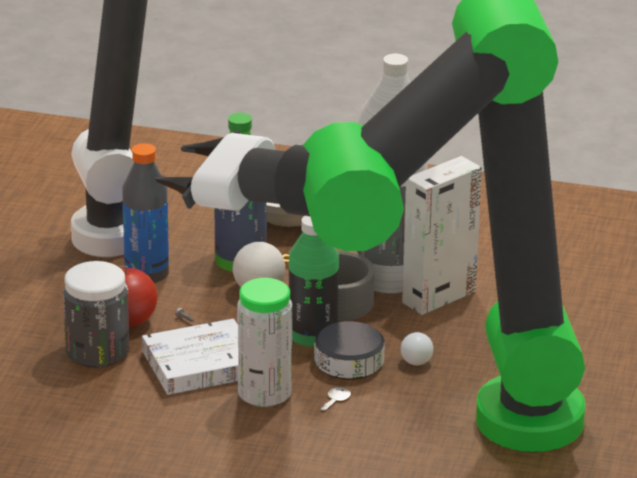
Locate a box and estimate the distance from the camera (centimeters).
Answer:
[194, 356], 330.0 centimeters

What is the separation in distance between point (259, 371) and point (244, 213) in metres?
0.320

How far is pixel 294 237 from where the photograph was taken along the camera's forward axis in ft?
11.804

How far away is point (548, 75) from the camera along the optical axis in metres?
2.932

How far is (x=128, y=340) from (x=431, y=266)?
1.285 ft

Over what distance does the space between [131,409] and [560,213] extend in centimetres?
72.9

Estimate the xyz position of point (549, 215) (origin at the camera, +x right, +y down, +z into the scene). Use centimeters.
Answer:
(25.9, -2.6, 305.6)

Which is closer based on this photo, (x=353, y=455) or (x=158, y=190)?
(x=353, y=455)

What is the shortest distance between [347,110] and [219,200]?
2.767 metres

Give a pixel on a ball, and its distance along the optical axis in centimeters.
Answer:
(416, 349), 330.7 centimeters

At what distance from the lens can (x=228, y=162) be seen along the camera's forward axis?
2909 mm

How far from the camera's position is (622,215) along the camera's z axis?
143.96 inches

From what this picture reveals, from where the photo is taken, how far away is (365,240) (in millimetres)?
2816

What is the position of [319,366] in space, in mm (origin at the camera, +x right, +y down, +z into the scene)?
(1, 154, 3313)

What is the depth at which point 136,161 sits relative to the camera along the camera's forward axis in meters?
3.420

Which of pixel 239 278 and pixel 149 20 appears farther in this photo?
pixel 149 20

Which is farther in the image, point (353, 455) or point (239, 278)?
point (239, 278)

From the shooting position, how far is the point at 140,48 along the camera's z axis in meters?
3.440

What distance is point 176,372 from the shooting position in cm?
326.9
